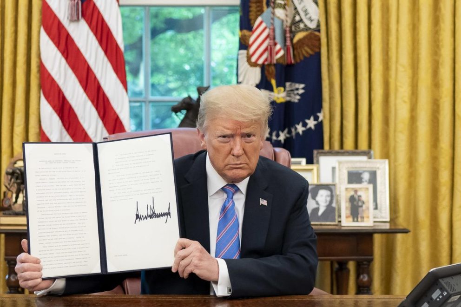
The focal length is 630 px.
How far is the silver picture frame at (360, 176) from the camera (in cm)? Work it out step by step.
Edge pixels: (375, 159), (375, 222)
Actual span ≈ 33.3 cm
Span in pixels = 222 - 159 = 63 px
Depth = focal length · actual span / span in pixels = 630 · 33.3 / 63 = 333.0 cm
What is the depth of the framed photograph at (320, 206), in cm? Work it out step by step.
Edge pixels: (321, 183), (321, 224)
Actual span ≈ 20.5 cm
Span in pixels = 224 - 183 = 41 px
Depth = focal length · actual span / span in pixels = 630 · 20.5 / 41 = 315.0 cm
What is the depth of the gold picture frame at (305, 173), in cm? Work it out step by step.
Edge pixels: (290, 167), (317, 167)
Actual span ≈ 14.4 cm
Span in pixels = 317 - 290 = 27 px
Depth = focal length · actual span / span in pixels = 630 · 14.4 / 27 = 336.0 cm
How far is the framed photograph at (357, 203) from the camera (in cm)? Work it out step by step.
Edge pixels: (357, 184), (357, 226)
Actual span ≈ 21.5 cm
Span in pixels = 226 - 184 = 42 px
Depth = focal length · actual span / span in pixels = 630 · 21.5 / 42 = 322.5 cm
